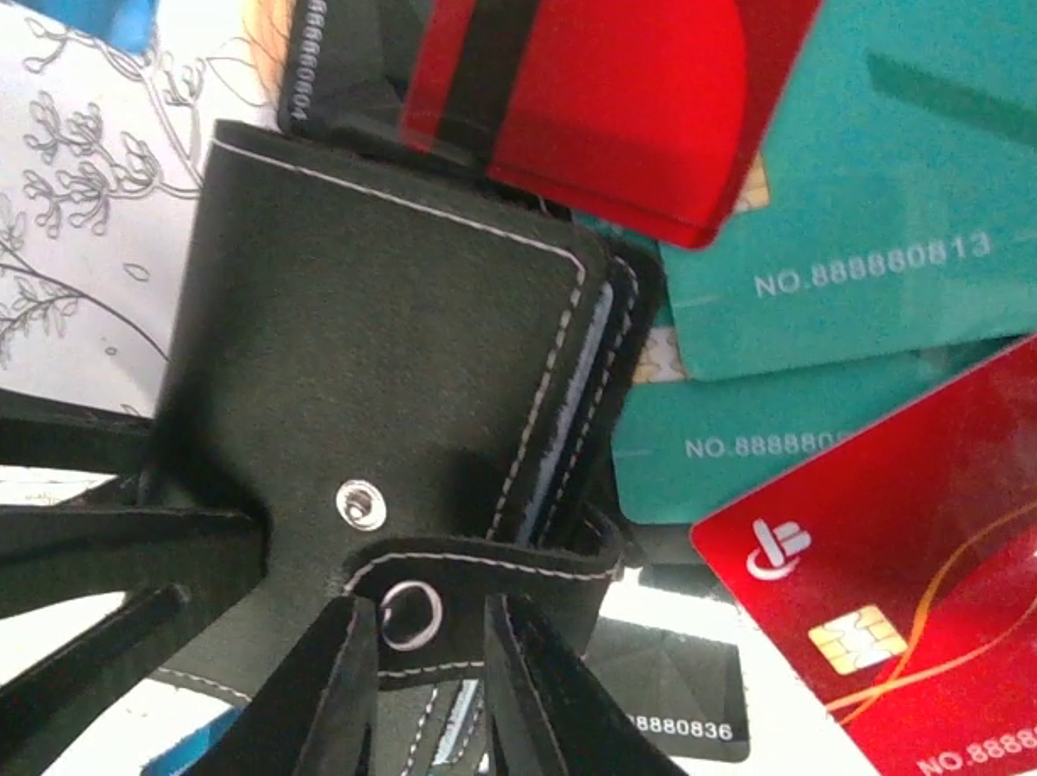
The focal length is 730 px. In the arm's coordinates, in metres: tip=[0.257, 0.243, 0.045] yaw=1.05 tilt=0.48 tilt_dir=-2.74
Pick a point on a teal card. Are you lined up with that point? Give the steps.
Teal card: pixel (938, 227)
Where the gripper would land: (449, 625)
Error right in the picture ≈ 0.057 m
Error up in the picture ≈ 0.052 m
Picture right, in the arm's axes = (cos(yaw), sin(yaw)) = (cos(1.05), sin(1.05)) = (0.498, 0.867)
Picture up, in the arm's axes = (-sin(yaw), cos(yaw)) = (-0.867, 0.498)
Move = error right × picture right + error up × picture up = 0.057 × (0.498, 0.867) + 0.052 × (-0.867, 0.498) = (-0.017, 0.075) m
New position = tip + move = (0.257, 0.243) + (-0.017, 0.075) = (0.240, 0.318) m
Distance to move = √((-0.017)² + 0.075²) = 0.077 m
Lined up (within 0.02 m)? 0.077 ≥ 0.02, so no
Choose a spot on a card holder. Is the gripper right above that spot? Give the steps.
Card holder: pixel (410, 327)
Where the gripper would land: (449, 625)
Error right in the picture ≈ -0.012 m
Error up in the picture ≈ 0.038 m
Picture right, in the arm's axes = (cos(yaw), sin(yaw)) = (cos(1.05), sin(1.05)) = (0.498, 0.867)
Picture up, in the arm's axes = (-sin(yaw), cos(yaw)) = (-0.867, 0.498)
Move = error right × picture right + error up × picture up = -0.012 × (0.498, 0.867) + 0.038 × (-0.867, 0.498) = (-0.039, 0.009) m
New position = tip + move = (0.257, 0.243) + (-0.039, 0.009) = (0.218, 0.252) m
Distance to move = √((-0.039)² + 0.009²) = 0.040 m
Lined up (within 0.02 m)? 0.040 ≥ 0.02, so no
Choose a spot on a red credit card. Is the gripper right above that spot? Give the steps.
Red credit card: pixel (599, 75)
Where the gripper would land: (449, 625)
Error right in the picture ≈ 0.012 m
Error up in the picture ≈ 0.075 m
Picture right, in the arm's axes = (cos(yaw), sin(yaw)) = (cos(1.05), sin(1.05)) = (0.498, 0.867)
Picture up, in the arm's axes = (-sin(yaw), cos(yaw)) = (-0.867, 0.498)
Move = error right × picture right + error up × picture up = 0.012 × (0.498, 0.867) + 0.075 × (-0.867, 0.498) = (-0.059, 0.048) m
New position = tip + move = (0.257, 0.243) + (-0.059, 0.048) = (0.198, 0.291) m
Distance to move = √((-0.059)² + 0.048²) = 0.076 m
Lined up (within 0.02 m)? 0.076 ≥ 0.02, so no
